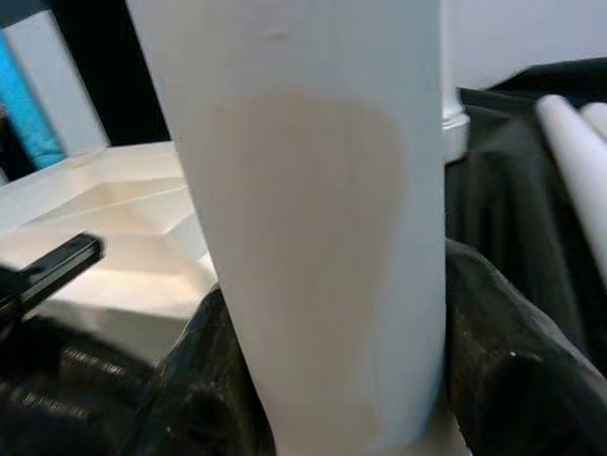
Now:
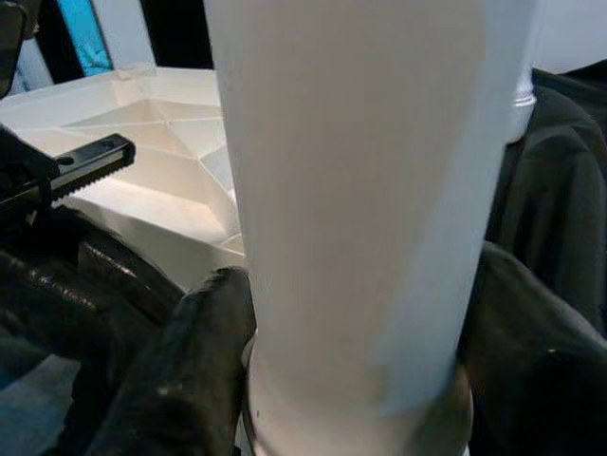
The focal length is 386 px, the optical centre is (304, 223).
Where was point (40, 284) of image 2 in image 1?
moved
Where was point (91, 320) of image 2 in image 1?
moved
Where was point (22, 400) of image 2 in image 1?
out of view
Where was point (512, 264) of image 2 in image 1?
on the gripper
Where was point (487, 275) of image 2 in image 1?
on the gripper
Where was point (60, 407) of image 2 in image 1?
out of view
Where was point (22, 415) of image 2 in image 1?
out of view
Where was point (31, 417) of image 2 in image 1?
out of view
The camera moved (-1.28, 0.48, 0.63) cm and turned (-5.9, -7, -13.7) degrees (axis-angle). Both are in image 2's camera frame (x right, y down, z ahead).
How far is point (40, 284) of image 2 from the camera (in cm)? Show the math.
Match in image 1: it moved, so can't triangulate
Estimated depth ≈ 11.1 cm
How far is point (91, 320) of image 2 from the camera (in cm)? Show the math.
Match in image 1: it moved, so can't triangulate
Estimated depth ≈ 10.9 cm
